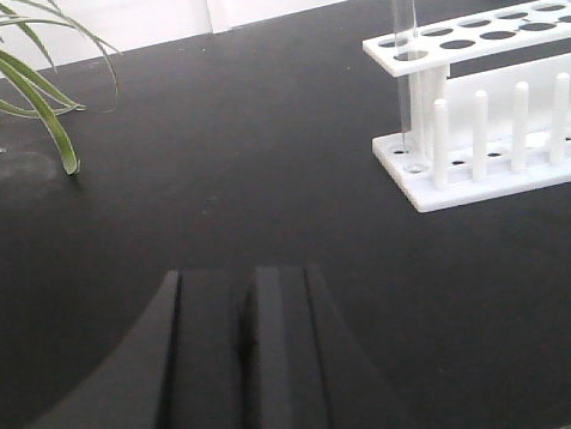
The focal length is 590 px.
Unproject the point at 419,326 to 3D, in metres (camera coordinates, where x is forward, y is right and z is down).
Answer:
(0.329, 0.071, 0.059)

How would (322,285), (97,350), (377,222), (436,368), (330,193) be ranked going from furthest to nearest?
(330,193) → (377,222) → (97,350) → (436,368) → (322,285)

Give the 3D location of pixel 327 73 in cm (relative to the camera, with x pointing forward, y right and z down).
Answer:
(65.4, 4.7, -15.7)

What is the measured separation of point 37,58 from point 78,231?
490 millimetres

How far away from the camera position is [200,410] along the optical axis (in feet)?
0.268

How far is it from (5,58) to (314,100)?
29.9 cm

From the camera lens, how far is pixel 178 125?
23.46 inches

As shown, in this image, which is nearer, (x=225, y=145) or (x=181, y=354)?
(x=181, y=354)

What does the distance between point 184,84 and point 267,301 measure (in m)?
0.630

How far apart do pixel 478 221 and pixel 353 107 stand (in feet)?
0.693

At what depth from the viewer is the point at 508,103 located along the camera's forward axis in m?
0.430

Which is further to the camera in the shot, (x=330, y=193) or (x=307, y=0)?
(x=307, y=0)

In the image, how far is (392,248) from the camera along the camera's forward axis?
1.265 ft

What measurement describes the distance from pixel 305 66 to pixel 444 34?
262 mm

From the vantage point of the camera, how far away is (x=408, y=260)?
0.374 meters

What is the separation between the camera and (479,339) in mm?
317

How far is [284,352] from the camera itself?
0.291 feet

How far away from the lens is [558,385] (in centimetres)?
29.0

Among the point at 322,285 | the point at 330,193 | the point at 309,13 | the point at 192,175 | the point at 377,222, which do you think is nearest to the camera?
the point at 322,285

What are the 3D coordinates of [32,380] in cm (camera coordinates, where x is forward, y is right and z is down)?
(33.1, -14.1, 9.3)

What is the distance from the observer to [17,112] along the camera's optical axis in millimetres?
637

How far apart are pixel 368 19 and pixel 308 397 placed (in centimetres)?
77.8

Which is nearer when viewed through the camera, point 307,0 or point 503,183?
point 503,183
